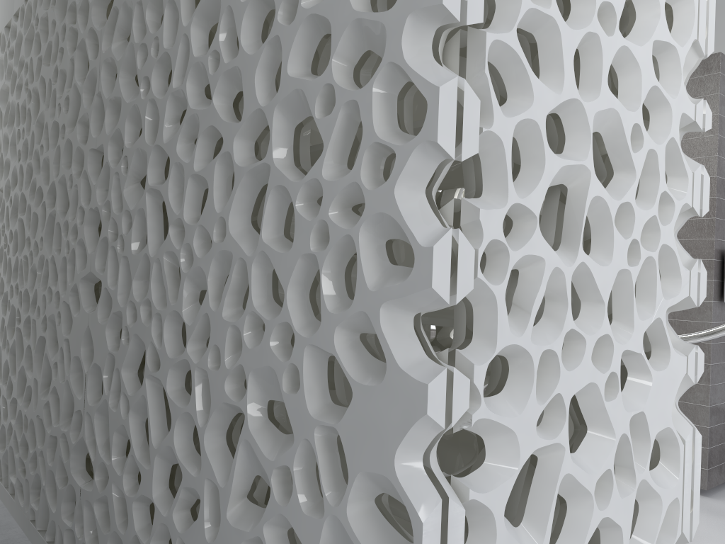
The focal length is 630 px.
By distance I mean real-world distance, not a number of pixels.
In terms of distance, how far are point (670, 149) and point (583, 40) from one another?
0.52m

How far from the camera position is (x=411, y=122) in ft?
4.58

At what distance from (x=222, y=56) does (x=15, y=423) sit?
2.86 metres

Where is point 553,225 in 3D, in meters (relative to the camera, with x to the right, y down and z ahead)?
(0.48, -0.12, 1.57)

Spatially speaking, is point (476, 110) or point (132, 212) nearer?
point (476, 110)

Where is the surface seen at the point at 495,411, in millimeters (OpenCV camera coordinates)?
(278, 293, 1314)

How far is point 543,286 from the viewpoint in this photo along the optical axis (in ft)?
4.61

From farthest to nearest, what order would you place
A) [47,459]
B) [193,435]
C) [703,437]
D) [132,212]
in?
[703,437] > [47,459] > [132,212] > [193,435]

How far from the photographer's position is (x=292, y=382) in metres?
1.56

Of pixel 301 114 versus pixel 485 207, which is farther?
pixel 301 114

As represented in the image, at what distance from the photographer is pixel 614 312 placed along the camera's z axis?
1703 millimetres

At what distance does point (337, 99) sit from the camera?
1420 mm

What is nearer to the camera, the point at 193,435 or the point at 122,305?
the point at 193,435

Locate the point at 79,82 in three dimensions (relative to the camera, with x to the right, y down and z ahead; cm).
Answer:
(-134, -90, 298)

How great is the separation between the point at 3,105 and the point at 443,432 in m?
4.33

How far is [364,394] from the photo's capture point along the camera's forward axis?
131 cm

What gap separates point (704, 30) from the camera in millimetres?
1950

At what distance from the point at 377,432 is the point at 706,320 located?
3505 mm

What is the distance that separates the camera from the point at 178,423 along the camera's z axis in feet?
6.58

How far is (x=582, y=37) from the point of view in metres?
1.49

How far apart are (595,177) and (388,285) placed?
0.64 m

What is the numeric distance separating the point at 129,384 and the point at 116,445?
27cm

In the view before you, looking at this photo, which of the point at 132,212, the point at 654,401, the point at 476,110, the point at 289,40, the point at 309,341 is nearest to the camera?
the point at 476,110
